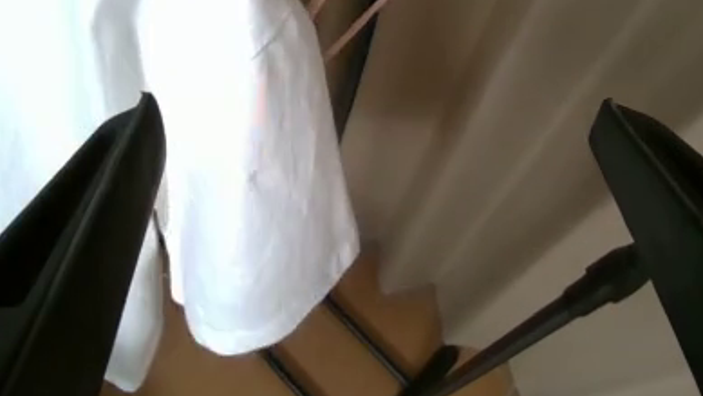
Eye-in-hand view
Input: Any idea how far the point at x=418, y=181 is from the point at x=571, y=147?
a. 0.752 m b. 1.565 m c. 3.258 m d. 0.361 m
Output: d.
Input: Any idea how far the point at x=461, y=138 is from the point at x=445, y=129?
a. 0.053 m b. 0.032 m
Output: b.
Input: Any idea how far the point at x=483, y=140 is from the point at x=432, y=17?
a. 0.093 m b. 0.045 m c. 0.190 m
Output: c.
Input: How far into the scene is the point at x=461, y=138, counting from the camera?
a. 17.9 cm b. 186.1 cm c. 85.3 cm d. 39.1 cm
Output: c.
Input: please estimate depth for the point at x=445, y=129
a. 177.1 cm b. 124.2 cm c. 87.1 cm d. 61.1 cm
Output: c.
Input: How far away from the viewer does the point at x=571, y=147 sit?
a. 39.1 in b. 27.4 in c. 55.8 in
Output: b.
